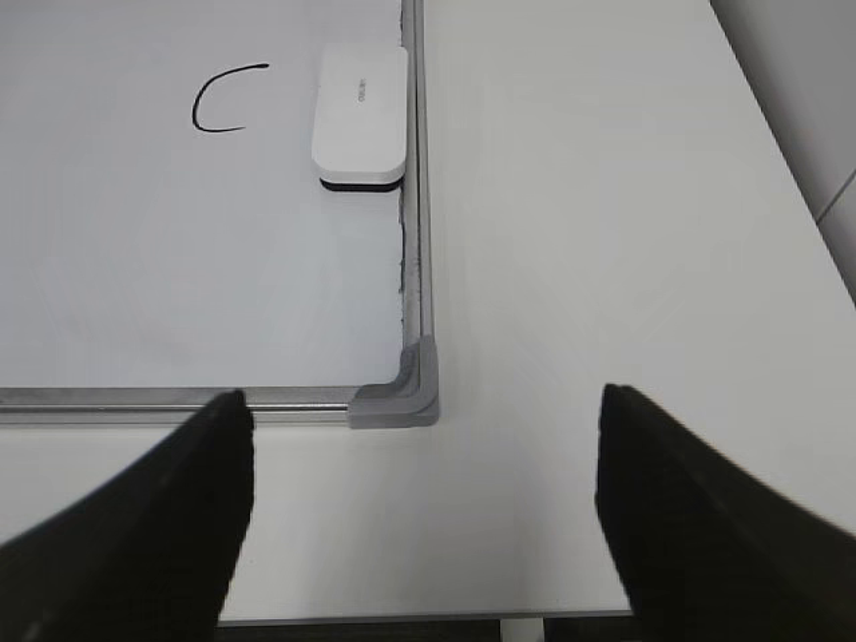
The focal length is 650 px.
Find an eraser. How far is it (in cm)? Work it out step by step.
Location: (360, 113)
Endpoints: (315, 115), (407, 118)
Apparent size = sqrt((407 - 315)**2 + (118 - 115)**2) = 92 px
Actual size ~ 6.1 cm
Distance from the camera = focal length * actual size / apparent size = 650 * 6.1 / 92 = 43.1 cm
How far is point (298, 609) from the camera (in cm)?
29.3
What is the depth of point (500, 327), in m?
0.383
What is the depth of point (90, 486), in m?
0.321
